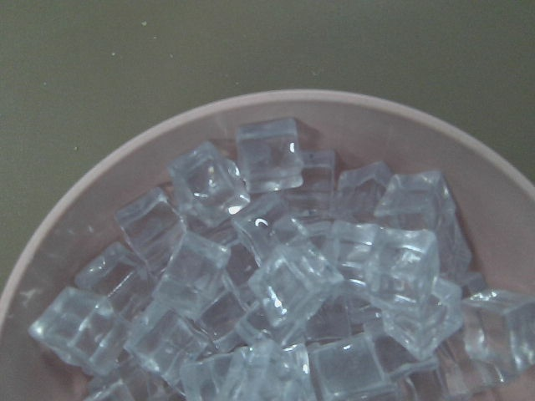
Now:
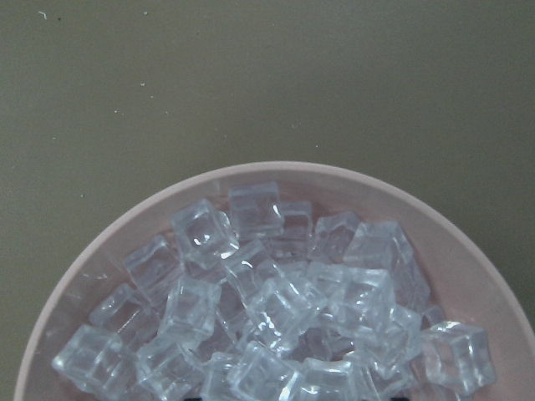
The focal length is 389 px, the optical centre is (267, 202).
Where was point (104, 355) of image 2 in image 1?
[91, 321]
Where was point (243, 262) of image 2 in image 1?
[257, 220]
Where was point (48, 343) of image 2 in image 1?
[23, 306]
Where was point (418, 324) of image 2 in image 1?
[458, 294]
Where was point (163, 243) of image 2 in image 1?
[162, 198]
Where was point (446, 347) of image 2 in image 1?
[494, 318]
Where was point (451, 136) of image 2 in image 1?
[493, 86]
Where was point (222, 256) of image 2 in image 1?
[231, 210]
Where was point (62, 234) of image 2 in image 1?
[53, 193]
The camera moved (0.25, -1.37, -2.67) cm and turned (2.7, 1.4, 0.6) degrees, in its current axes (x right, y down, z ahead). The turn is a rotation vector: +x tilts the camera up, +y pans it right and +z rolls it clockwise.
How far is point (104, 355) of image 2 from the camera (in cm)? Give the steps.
Same point in image 1: (91, 321)
Lens distortion: small
Without the rotation = (91, 321) rotated by (-2.7, -1.4, -0.6) degrees = (78, 345)
Disparity in x = 78 - 104 = -26 px
Pixels from centre = 78 - 267 = -189 px
Depth = (focal length · move right - pixels from centre · move ahead) / disparity = (389 · 0.25 - (-189) · (-2.67)) / (-26) = (97.25 - 504.63) / (-26) = -407.38 / (-26) = 15.7 cm
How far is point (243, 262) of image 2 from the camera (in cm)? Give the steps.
Same point in image 1: (257, 220)
Lens distortion: small
Without the rotation = (257, 220) rotated by (-2.7, -1.4, -0.6) degrees = (248, 239)
Disparity in y = 239 - 262 = -23 px
Pixels from centre = 239 - 202 = 37 px
Depth = (focal length · move down - pixels from centre · move ahead) / disparity = (389 · (-1.37) - 37 · (-2.67)) / (-23) = (-532.93 - (-98.79)) / (-23) = -434.14 / (-23) = 18.9 cm
